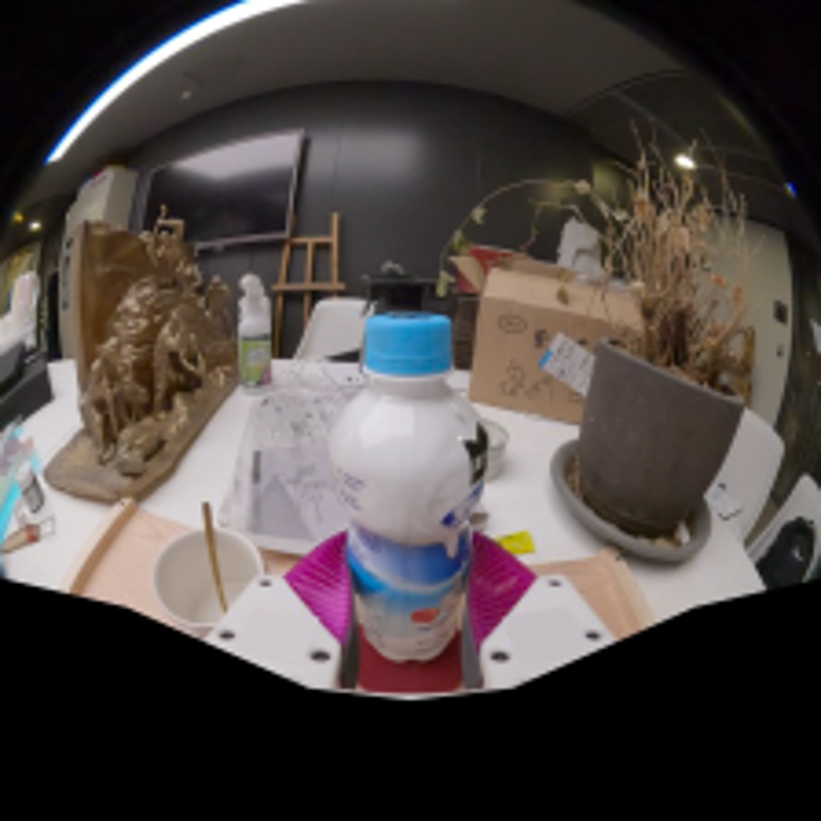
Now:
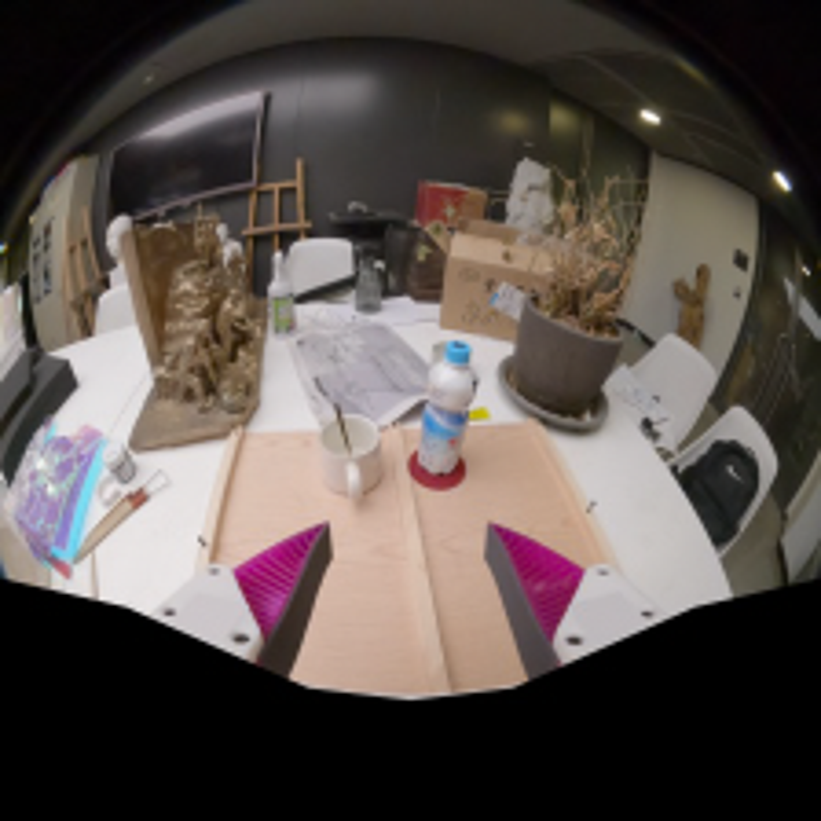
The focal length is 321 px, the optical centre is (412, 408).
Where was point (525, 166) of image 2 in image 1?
[573, 228]
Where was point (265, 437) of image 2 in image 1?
[154, 524]
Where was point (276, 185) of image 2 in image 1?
[310, 239]
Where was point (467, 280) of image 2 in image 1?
[508, 331]
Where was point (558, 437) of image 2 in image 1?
[645, 577]
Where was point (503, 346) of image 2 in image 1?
[561, 428]
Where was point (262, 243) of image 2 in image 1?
[292, 302]
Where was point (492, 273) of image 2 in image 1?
[544, 320]
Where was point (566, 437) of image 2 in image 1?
[654, 575]
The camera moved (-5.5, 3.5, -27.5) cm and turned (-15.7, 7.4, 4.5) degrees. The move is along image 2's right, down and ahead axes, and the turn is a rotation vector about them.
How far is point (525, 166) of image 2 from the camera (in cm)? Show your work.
Same point in image 1: (573, 228)
Lens distortion: too large to triangulate
Estimated depth ≈ 162.4 cm
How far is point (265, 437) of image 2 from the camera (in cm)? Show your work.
Same point in image 1: (154, 524)
Lens distortion: too large to triangulate
Estimated depth ≈ 50.7 cm
